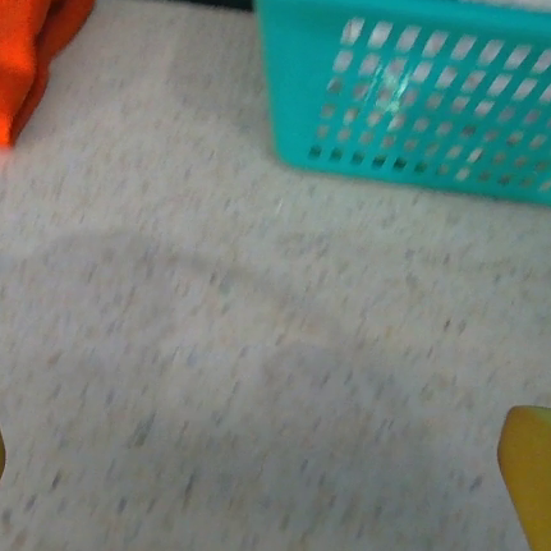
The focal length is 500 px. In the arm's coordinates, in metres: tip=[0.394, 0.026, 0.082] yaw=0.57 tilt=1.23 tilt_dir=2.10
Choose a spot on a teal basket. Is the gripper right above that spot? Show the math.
Teal basket: pixel (403, 83)
Spot straight below the gripper: (218, 541)
Gap right in the image ≈ 0.065 m
Gap up in the image ≈ 0.151 m
Image right, in the arm's axes = (cos(yaw), sin(yaw)) = (cos(0.57), sin(0.57)) = (0.842, 0.540)
Image up, in the arm's axes = (-sin(yaw), cos(yaw)) = (-0.540, 0.842)
Move = gap right × image right + gap up × image up = 0.065 × (0.842, 0.540) + 0.151 × (-0.540, 0.842) = (-0.027, 0.162) m
Target = tip + move = (0.394, 0.026) + (-0.027, 0.162) = (0.367, 0.188) m
Distance to move = √((-0.027)² + 0.162²) = 0.164 m
Lined up (within 0.02 m)? 0.164 ≥ 0.02, so no
